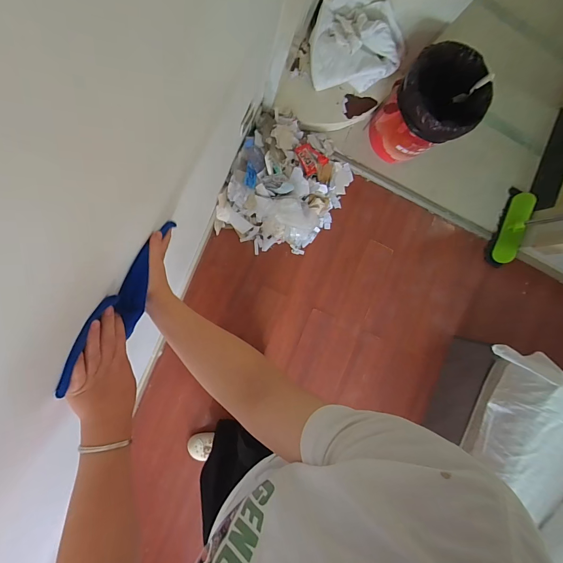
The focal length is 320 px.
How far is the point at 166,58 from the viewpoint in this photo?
0.47 m

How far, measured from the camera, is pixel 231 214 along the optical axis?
127.4 centimetres

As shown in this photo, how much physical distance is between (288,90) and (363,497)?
142.0 centimetres

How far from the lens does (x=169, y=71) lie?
0.48 meters

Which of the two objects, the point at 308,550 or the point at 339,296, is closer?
the point at 308,550

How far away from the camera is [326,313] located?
1.47 metres

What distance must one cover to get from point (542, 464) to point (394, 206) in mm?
1142

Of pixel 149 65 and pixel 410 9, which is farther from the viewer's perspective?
pixel 410 9

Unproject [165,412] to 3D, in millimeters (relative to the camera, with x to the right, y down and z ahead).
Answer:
(-477, 539, 1283)

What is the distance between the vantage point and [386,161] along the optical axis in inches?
58.93

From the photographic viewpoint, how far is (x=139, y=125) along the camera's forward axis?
0.49 meters

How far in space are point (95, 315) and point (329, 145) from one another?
1.26 m

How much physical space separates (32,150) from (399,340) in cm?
143.3

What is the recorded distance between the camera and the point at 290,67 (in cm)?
130.6

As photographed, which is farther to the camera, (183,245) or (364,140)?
(364,140)

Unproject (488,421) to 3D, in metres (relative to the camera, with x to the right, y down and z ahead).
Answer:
(0.826, 0.558, 1.254)

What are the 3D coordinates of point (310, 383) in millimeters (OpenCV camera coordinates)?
(131, 459, 1411)

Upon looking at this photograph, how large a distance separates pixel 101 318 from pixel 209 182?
871mm

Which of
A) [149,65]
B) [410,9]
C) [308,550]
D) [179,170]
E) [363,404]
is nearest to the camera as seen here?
[308,550]

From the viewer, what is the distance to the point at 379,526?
0.21 meters

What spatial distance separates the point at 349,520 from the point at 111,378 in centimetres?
34.2

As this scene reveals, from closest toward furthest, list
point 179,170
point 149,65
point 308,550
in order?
point 308,550 < point 149,65 < point 179,170

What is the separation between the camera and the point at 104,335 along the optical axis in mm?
416
